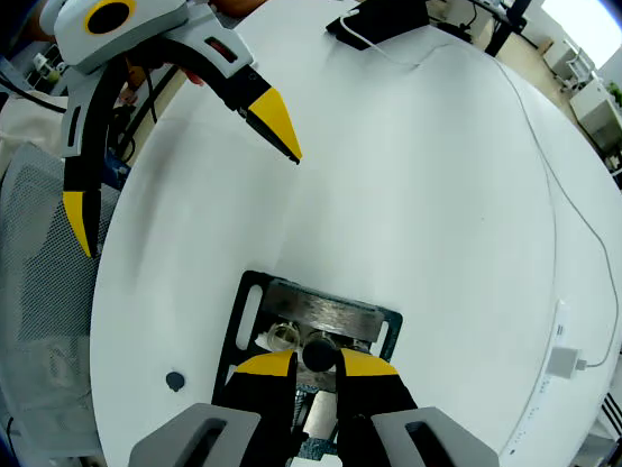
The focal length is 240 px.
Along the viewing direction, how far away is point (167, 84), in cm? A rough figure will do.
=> Depth: 112 centimeters.
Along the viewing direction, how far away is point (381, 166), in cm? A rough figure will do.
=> Depth: 21 centimeters.
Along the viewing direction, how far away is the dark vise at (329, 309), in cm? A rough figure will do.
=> Depth: 14 centimeters.
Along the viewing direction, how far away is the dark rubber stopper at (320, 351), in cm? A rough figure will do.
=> Depth: 12 centimeters.
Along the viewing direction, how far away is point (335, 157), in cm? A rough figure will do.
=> Depth: 21 centimeters.
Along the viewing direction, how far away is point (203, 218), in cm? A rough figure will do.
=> Depth: 20 centimeters.
